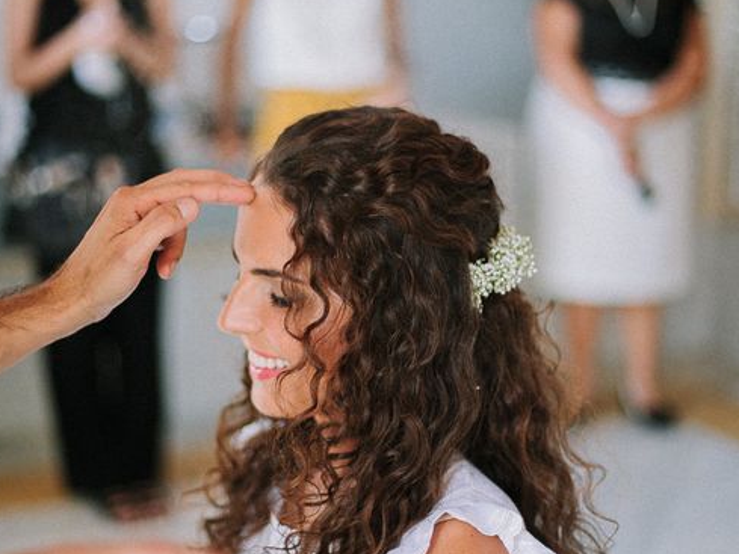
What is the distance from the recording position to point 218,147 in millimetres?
4026

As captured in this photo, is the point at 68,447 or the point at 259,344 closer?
the point at 259,344

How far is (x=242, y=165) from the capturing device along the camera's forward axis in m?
4.06

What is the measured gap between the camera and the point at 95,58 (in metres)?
3.59

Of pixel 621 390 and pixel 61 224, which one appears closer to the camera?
pixel 61 224

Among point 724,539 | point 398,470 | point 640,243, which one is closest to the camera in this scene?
point 398,470

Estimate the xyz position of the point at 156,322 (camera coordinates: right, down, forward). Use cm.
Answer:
(-65, 14, 371)

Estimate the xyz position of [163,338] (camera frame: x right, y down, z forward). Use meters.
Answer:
(-0.66, 0.20, 3.85)

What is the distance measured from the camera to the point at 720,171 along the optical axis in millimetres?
5121

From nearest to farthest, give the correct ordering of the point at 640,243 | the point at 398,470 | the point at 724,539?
the point at 398,470 < the point at 724,539 < the point at 640,243

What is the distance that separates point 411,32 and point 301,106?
0.66 metres

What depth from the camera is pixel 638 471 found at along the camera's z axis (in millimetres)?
3993

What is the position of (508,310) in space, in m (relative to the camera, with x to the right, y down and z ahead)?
(0.19, 0.05, 1.66)

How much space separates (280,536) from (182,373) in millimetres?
2688

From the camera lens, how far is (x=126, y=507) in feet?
12.1

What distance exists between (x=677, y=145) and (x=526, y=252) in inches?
115

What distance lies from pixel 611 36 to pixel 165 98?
156cm

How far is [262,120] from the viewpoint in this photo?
4042 millimetres

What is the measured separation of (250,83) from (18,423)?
1.41m

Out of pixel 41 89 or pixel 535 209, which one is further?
pixel 535 209

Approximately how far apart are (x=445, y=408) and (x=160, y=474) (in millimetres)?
2571

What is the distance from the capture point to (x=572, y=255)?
4.37 meters

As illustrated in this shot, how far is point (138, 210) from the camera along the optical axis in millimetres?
1442
